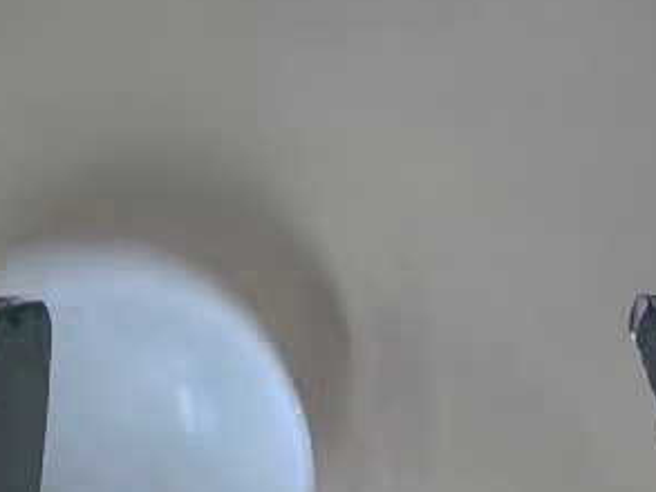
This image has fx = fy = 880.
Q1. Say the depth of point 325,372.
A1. 0.158 m

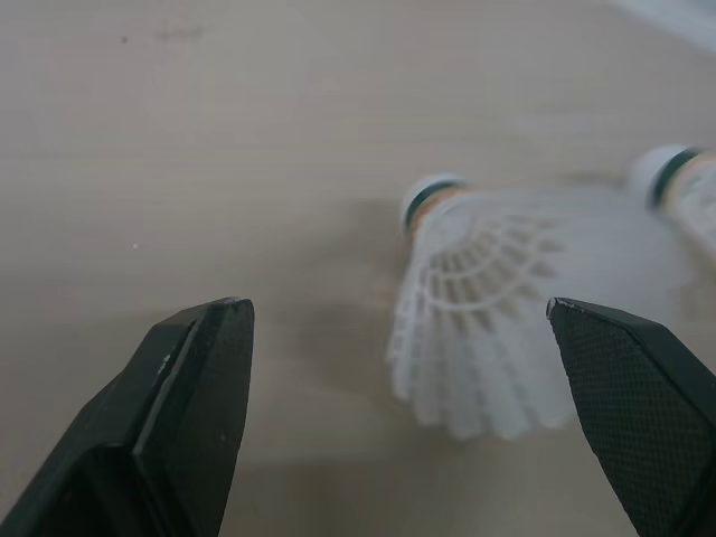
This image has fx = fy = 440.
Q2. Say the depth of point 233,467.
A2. 0.081 m

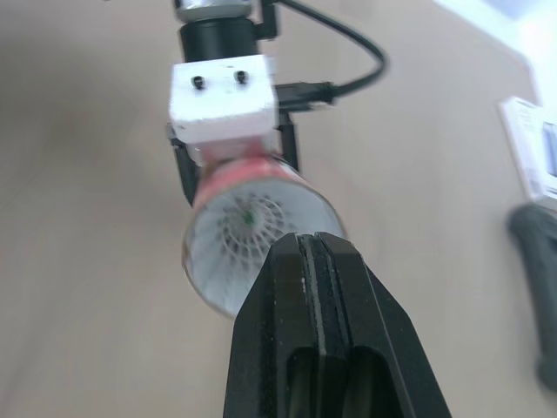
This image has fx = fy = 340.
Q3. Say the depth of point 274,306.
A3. 0.063 m

